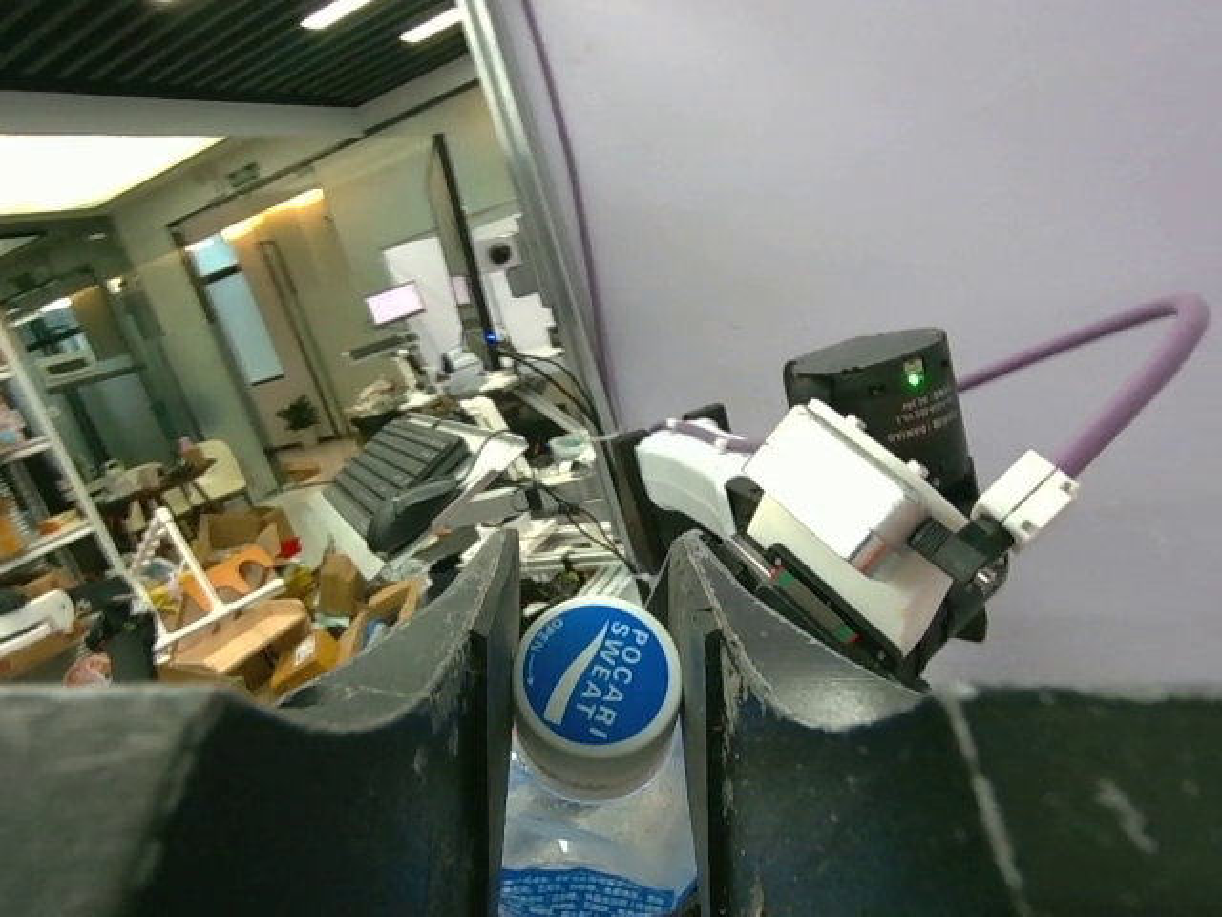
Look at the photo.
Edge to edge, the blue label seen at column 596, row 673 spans 24 mm.
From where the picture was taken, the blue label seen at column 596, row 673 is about 122 mm away.
